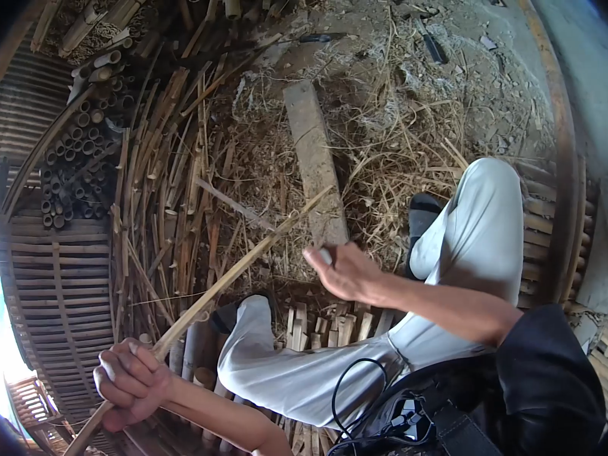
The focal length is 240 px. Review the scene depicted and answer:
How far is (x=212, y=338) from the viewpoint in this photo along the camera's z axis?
0.827m

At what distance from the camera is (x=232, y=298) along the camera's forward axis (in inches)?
37.63

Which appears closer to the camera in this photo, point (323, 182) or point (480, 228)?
point (480, 228)

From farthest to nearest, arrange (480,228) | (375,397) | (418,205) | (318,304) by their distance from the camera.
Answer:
(318,304) > (418,205) > (375,397) > (480,228)

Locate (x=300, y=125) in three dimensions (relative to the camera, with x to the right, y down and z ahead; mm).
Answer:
(-11, -333, 714)

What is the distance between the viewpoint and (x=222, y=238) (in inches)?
36.45

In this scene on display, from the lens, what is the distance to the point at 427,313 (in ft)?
0.943

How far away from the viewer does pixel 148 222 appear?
3.168ft

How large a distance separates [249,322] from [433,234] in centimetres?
54.9

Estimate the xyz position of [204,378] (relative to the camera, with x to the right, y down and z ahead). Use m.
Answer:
(-0.447, 0.668, 0.819)

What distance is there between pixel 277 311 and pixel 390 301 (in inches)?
26.57

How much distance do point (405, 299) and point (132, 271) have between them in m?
1.161

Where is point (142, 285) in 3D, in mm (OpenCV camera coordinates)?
(-779, 277, 914)

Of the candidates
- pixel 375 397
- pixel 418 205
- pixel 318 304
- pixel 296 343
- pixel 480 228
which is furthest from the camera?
pixel 318 304

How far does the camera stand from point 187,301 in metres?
1.027

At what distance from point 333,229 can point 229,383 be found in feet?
1.705

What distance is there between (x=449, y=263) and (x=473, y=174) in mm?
157

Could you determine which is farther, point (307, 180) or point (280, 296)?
point (280, 296)

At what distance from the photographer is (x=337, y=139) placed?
0.746 meters

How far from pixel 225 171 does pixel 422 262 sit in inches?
30.49

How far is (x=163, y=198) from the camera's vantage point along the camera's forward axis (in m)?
0.913

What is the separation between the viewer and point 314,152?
71.3 centimetres

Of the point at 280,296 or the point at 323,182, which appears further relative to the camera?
the point at 280,296
